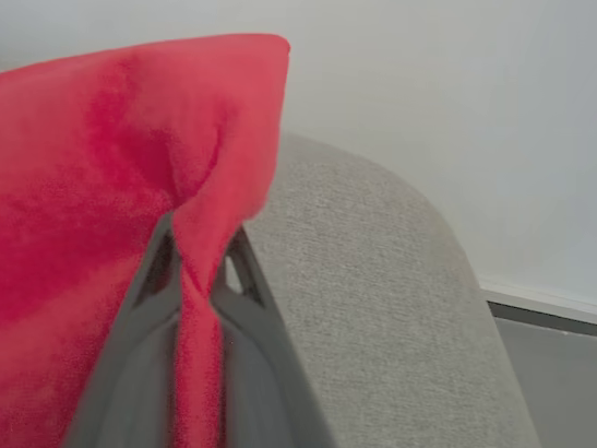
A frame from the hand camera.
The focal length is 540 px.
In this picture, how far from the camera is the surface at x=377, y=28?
39.4 centimetres
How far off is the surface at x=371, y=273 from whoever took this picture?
26.5 centimetres
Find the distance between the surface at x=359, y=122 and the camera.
45.3 centimetres
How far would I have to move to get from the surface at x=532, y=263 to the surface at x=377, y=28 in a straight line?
35.0 centimetres
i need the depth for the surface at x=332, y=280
24.8 centimetres
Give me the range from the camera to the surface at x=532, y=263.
61.9 centimetres
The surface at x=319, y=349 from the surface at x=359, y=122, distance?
27.5 centimetres
